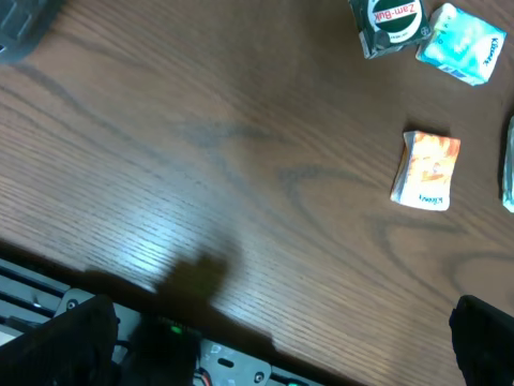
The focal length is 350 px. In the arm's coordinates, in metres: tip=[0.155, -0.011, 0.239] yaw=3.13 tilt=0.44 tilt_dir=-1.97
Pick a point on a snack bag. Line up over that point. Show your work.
Snack bag: pixel (432, 150)
Where the gripper would land: (235, 214)
Error right in the picture ≈ 0.187 m
Error up in the picture ≈ 0.064 m
Picture right, in the arm's axes = (cos(yaw), sin(yaw)) = (cos(3.13), sin(3.13)) = (-1.000, 0.012)
Picture up, in the arm's axes = (-sin(yaw), cos(yaw)) = (-0.012, -1.000)
Move = error right × picture right + error up × picture up = 0.187 × (-1.000, 0.012) + 0.064 × (-0.012, -1.000) = (-0.188, -0.062) m
New position = tip + move = (0.155, -0.011) + (-0.188, -0.062) = (-0.033, -0.073) m
Distance to move = √((-0.188)² + (-0.062)²) = 0.198 m
Lined up to begin with (within 0.02 m)? 0.198 ≥ 0.02, so no
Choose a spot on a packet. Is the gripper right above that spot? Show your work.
Packet: pixel (463, 48)
Where the gripper would land: (235, 214)
Error right in the picture ≈ 0.218 m
Error up in the picture ≈ 0.165 m
Picture right, in the arm's axes = (cos(yaw), sin(yaw)) = (cos(3.13), sin(3.13)) = (-1.000, 0.012)
Picture up, in the arm's axes = (-sin(yaw), cos(yaw)) = (-0.012, -1.000)
Move = error right × picture right + error up × picture up = 0.218 × (-1.000, 0.012) + 0.165 × (-0.012, -1.000) = (-0.220, -0.162) m
New position = tip + move = (0.155, -0.011) + (-0.220, -0.162) = (-0.065, -0.173) m
Distance to move = √((-0.220)² + (-0.162)²) = 0.273 m
Lined up (within 0.02 m)? 0.273 ≥ 0.02, so no
